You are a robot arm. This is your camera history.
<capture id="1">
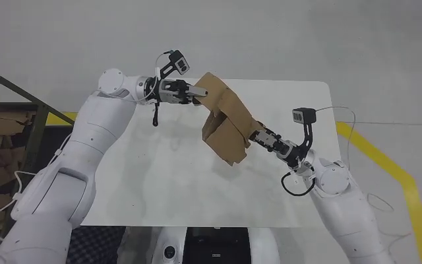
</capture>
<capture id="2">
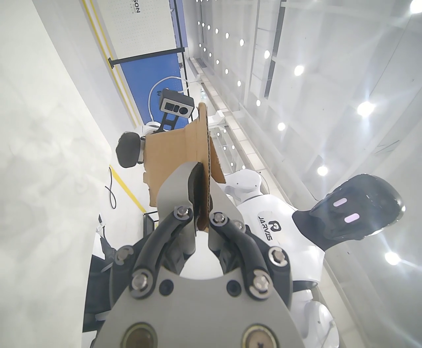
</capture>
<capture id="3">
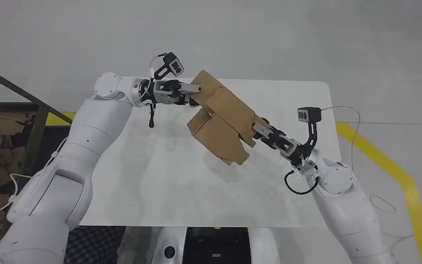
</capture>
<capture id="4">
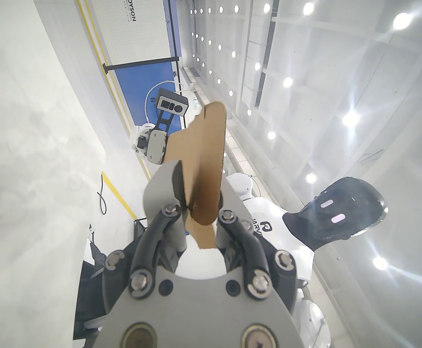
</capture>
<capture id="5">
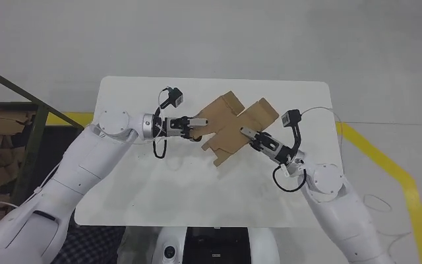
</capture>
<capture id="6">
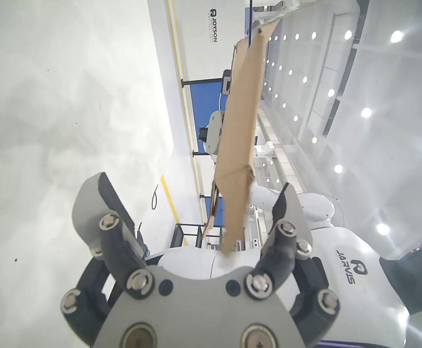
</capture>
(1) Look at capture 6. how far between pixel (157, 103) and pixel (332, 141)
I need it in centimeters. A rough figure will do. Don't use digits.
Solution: five hundred twenty centimetres
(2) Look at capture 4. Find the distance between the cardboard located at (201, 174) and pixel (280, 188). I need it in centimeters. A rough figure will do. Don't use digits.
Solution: five hundred six centimetres
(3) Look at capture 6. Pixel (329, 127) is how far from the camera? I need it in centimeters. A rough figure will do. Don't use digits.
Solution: four hundred twenty-three centimetres
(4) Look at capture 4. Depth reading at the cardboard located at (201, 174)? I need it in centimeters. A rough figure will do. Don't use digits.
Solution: eleven centimetres
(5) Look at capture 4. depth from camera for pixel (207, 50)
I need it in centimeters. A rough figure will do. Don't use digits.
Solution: six hundred twenty-seven centimetres
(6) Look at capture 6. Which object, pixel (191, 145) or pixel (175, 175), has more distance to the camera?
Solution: pixel (191, 145)
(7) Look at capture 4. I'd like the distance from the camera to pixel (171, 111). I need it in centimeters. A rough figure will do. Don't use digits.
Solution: thirty-four centimetres
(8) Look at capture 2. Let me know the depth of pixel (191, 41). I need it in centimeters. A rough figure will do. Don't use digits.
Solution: six hundred thirty-seven centimetres
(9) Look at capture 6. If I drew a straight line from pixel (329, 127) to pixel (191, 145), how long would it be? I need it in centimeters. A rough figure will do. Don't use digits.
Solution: three hundred ninety-two centimetres
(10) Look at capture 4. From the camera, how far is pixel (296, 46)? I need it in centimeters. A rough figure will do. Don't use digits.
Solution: three hundred nineteen centimetres
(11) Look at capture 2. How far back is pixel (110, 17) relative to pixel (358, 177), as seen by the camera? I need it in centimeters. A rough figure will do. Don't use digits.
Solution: one hundred fifty-one centimetres
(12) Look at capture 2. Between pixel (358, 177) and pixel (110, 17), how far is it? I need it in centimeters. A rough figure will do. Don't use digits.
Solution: three hundred twelve centimetres
